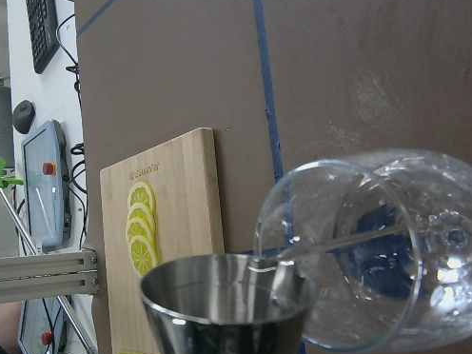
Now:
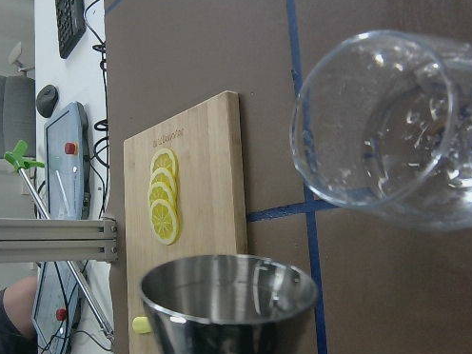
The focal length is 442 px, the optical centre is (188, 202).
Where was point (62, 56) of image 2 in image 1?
[37, 71]
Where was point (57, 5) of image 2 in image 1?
[30, 18]
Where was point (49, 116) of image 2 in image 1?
[26, 132]
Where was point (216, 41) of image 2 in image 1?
[188, 73]
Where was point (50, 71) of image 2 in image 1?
[26, 86]
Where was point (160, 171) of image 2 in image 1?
[137, 206]
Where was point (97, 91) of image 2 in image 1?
[73, 110]
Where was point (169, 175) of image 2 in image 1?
[147, 211]
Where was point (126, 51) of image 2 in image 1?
[98, 77]
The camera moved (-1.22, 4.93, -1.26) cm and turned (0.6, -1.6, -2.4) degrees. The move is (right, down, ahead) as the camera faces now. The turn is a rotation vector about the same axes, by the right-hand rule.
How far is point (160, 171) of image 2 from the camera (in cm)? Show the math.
In image 1: (137, 206)
Lens distortion: small
With the camera's turn undone = (137, 206) rotated by (-0.6, 1.6, 2.4) degrees = (149, 209)
Disparity in y = 209 - 171 = 38 px
Pixels from centre = 209 - 202 = 7 px
Depth = (focal length × move down - pixels from centre × move ahead) / disparity = (442 × 4.93 - 7 × (-1.26)) / 38 = (2179.06 - (-8.82)) / 38 = 2187.88 / 38 = 57.6 cm
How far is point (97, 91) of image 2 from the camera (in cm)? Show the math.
In image 1: (73, 110)
Lens distortion: small
With the camera's turn undone = (73, 110) rotated by (-0.6, 1.6, 2.4) degrees = (90, 111)
Disparity in y = 111 - 91 = 20 px
Pixels from centre = 111 - 202 = -91 px
Depth = (focal length × move down - pixels from centre × move ahead) / disparity = (442 × 4.93 - (-91) × (-1.26)) / 20 = (2179.06 - 114.66) / 20 = 2064.4 / 20 = 103.2 cm
